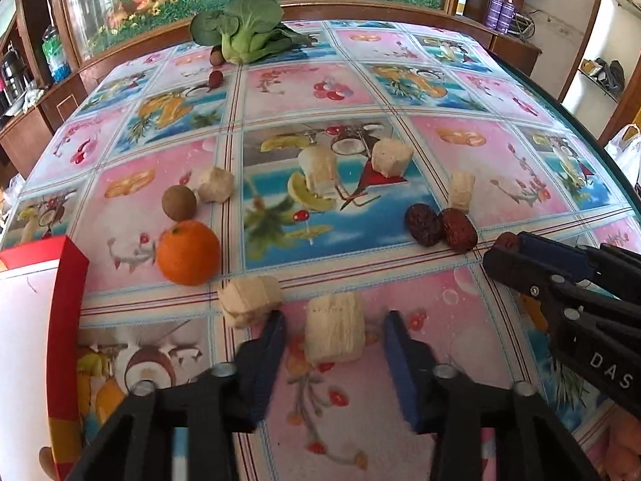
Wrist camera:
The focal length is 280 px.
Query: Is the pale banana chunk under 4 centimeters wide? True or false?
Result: True
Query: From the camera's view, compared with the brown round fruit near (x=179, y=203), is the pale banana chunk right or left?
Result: Right
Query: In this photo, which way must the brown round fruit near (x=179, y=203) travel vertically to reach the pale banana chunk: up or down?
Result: Down
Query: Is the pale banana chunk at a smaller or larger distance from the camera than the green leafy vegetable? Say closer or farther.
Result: Closer
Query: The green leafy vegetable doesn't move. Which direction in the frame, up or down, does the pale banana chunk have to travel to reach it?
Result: Up
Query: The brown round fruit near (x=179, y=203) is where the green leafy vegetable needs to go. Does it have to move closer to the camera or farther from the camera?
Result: Closer
